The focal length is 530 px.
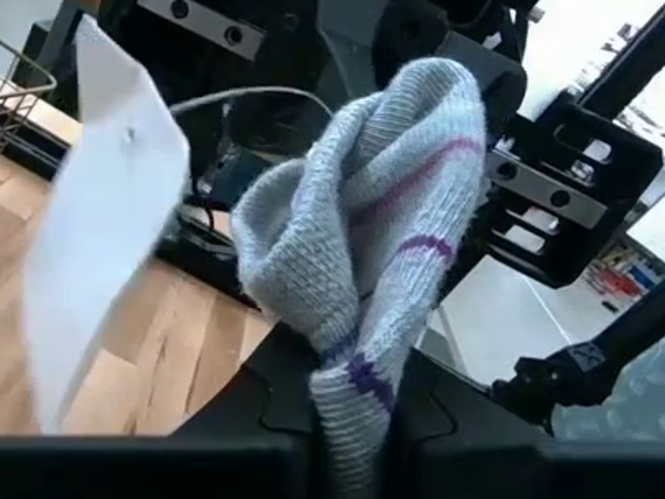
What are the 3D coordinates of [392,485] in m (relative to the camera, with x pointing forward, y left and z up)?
(0.067, -0.007, -0.029)

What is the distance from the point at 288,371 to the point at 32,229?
0.546 meters

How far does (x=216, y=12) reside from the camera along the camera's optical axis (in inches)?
7.20

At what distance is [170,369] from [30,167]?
31.4cm

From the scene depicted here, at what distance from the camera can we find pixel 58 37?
1.609 m

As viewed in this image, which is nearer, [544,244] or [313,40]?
[313,40]

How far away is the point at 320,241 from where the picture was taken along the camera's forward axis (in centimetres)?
8.3

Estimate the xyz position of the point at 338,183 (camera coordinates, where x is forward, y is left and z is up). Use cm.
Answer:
(9.1, -0.1, 1.1)

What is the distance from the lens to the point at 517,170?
19.6 cm

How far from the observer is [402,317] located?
0.075 meters

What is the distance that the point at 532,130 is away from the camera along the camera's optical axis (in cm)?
19.7

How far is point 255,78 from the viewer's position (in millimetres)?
178

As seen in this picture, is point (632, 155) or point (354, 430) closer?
point (354, 430)

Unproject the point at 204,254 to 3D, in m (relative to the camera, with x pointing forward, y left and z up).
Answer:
(0.658, 0.161, -0.006)

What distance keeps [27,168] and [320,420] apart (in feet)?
2.143

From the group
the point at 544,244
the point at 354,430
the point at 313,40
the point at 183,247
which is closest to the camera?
the point at 354,430

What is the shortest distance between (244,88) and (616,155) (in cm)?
13.0

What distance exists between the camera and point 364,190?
9.1 cm

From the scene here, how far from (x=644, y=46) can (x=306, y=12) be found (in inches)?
20.61

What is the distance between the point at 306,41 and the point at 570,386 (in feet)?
2.635

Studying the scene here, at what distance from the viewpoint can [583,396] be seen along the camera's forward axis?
84.0 centimetres

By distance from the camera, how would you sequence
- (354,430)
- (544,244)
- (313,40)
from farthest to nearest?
(544,244)
(313,40)
(354,430)

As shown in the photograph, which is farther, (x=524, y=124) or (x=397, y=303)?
(x=524, y=124)
